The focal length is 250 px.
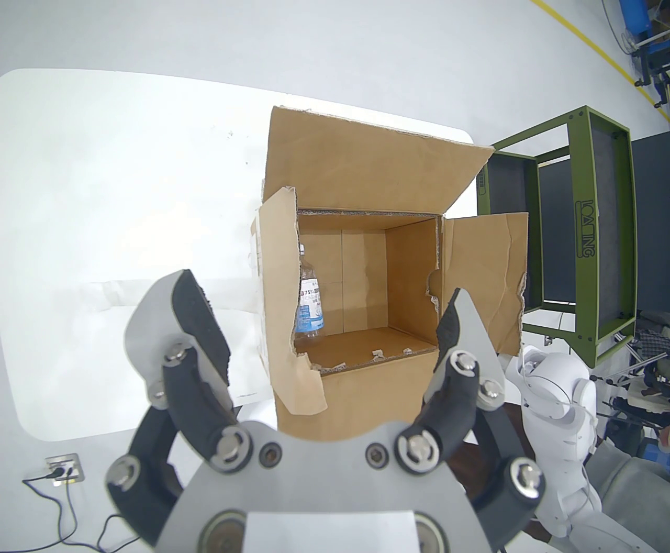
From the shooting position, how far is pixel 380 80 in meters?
1.229

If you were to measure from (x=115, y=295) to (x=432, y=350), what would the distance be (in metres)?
0.534

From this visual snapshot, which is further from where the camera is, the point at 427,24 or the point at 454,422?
the point at 427,24

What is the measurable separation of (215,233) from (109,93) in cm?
27.5

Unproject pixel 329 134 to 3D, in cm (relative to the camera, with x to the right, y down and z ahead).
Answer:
(0.3, -14.7, 25.2)

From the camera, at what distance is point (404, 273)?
51.5 cm

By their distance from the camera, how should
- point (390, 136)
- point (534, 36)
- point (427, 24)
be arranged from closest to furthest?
point (390, 136) → point (427, 24) → point (534, 36)

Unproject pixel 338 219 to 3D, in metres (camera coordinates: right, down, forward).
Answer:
(0.021, -0.095, 0.400)

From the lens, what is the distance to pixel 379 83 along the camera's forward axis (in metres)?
1.228

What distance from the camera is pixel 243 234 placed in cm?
45.9

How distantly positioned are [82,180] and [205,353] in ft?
1.541

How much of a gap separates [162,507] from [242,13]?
1509 mm

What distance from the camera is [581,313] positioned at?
2.201 feet

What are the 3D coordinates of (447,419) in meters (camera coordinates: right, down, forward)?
(0.035, 0.040, 0.070)

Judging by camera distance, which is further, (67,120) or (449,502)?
(67,120)

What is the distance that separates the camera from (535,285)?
109.2 cm

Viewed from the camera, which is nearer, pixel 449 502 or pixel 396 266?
pixel 449 502

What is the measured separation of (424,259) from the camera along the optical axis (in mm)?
460

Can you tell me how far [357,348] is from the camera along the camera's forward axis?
44.7cm

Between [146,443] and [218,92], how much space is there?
1.771ft

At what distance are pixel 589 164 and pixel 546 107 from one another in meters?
1.891

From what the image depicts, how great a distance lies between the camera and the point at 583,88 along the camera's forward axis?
2067mm

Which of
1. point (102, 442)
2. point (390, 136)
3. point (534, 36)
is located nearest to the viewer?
point (390, 136)
